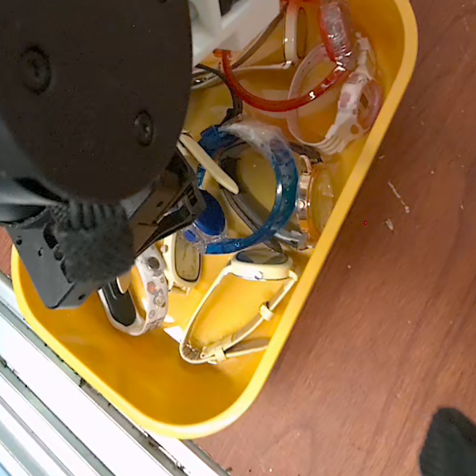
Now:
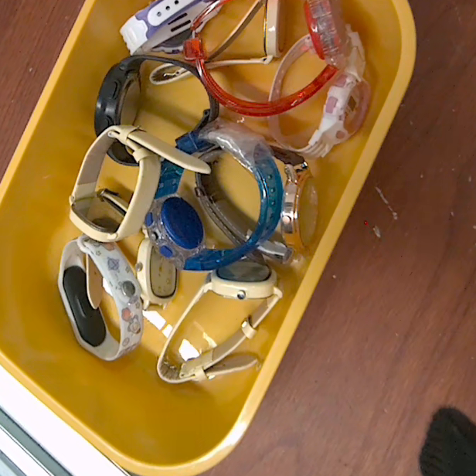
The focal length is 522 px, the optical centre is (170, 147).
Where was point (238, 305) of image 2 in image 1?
[257, 289]
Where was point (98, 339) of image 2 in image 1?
[128, 320]
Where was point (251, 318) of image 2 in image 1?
[269, 302]
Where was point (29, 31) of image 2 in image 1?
hidden
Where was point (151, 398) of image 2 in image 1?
[172, 375]
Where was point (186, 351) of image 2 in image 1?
[208, 335]
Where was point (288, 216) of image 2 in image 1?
[302, 204]
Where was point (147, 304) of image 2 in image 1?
[171, 285]
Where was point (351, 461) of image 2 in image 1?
[364, 444]
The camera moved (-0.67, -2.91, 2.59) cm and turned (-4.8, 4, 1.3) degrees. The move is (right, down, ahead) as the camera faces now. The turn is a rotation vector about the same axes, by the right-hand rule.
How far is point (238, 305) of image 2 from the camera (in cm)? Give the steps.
In image 1: (257, 289)
Lens distortion: small, but non-square pixels can throw off triangulation
Depth: about 28.6 cm
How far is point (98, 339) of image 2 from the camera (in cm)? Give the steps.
In image 1: (128, 320)
Lens distortion: small, but non-square pixels can throw off triangulation
Depth: about 29.8 cm
